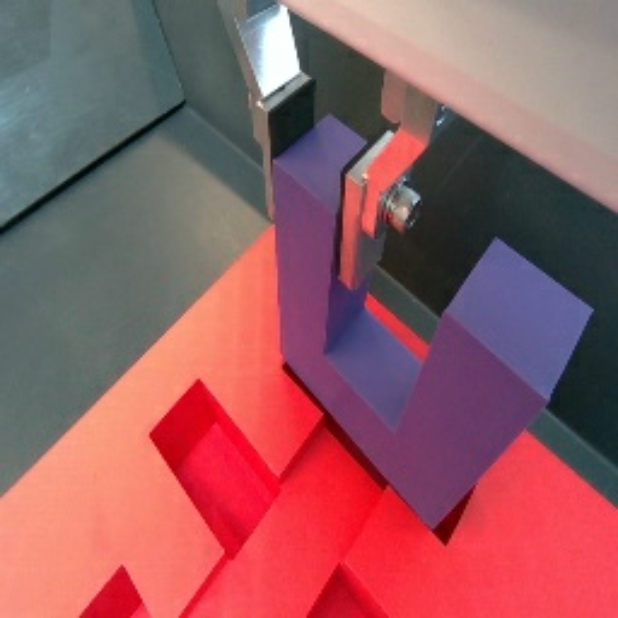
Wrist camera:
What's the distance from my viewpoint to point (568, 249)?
21.3 centimeters
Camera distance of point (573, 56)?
5.6 centimeters
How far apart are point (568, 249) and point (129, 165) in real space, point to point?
37.2 centimeters
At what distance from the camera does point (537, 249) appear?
22.5 centimeters
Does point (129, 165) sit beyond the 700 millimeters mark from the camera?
no
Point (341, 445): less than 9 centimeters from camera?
no
